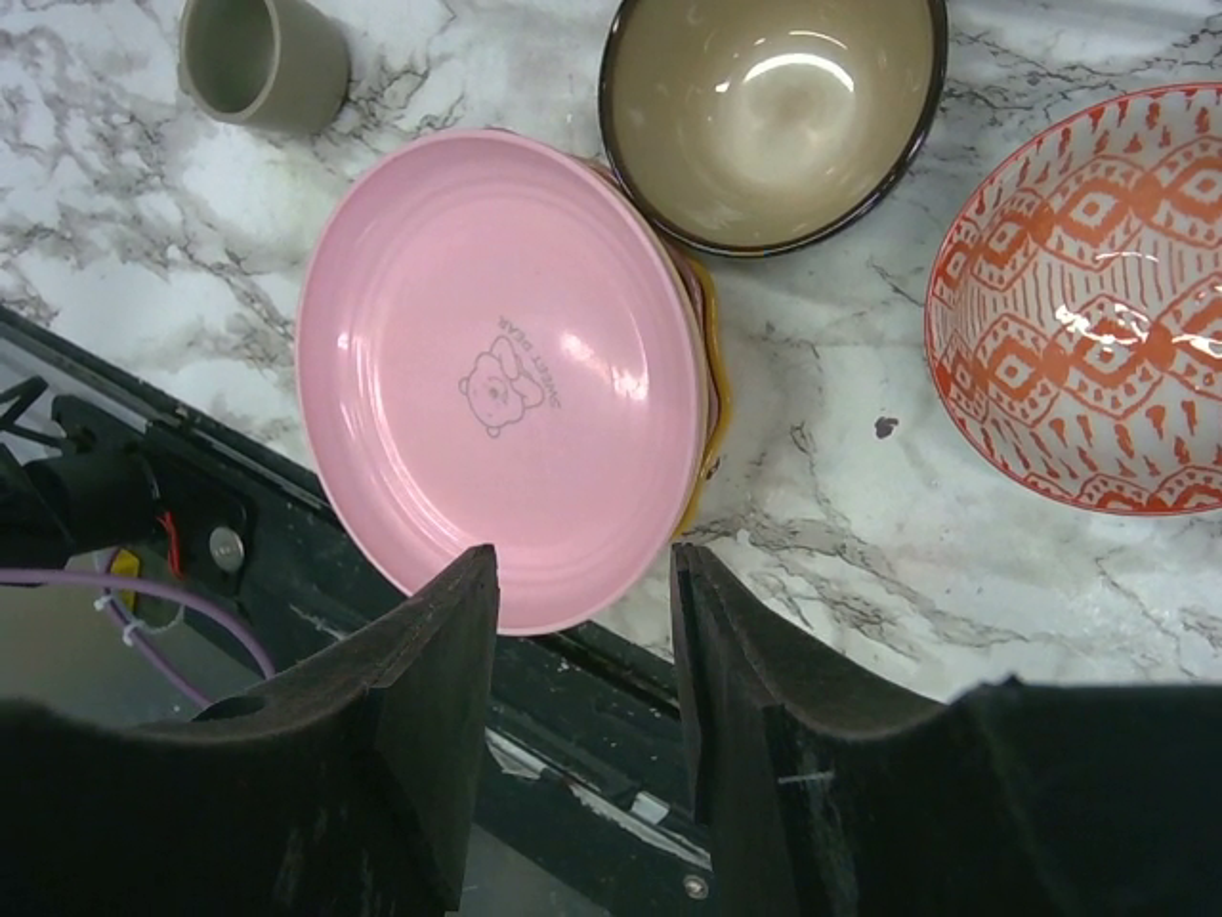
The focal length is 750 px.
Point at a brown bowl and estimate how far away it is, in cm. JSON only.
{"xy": [760, 123], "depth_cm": 28.7}
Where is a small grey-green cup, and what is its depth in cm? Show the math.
Location: (281, 46)
Opposite edges: (180, 67), (348, 67)
Span in the image = 348 - 180 = 168 px
Real span: about 7.7 cm
Distance = focal length * real span / span in the image = 750 * 7.7 / 168 = 34.4 cm
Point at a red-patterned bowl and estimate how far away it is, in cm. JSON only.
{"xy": [1075, 300], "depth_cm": 25.4}
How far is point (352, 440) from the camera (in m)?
0.35
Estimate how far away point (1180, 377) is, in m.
0.24
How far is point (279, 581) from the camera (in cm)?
46.1
